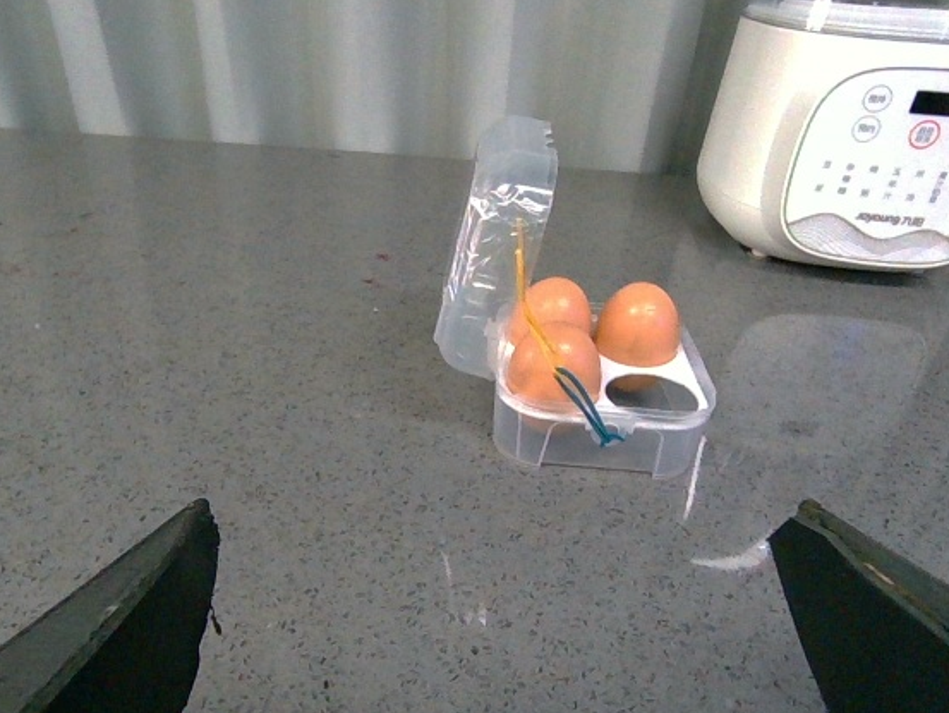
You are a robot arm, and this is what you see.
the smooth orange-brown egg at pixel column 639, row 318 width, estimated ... 3.9 centimetres
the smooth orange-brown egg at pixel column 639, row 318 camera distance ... 33.1 centimetres
